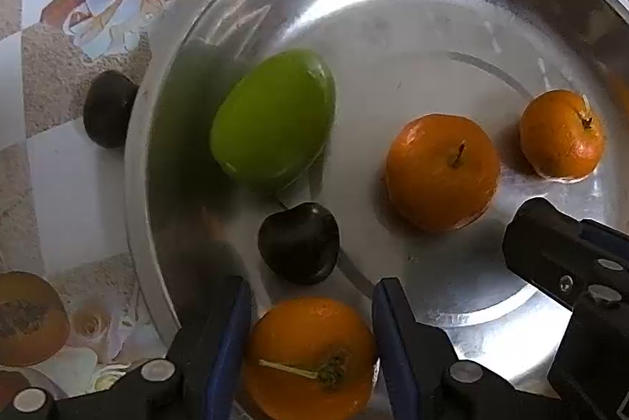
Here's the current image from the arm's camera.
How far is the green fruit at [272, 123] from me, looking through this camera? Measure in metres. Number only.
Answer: 0.138
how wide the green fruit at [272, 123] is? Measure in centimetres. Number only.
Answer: 3.6
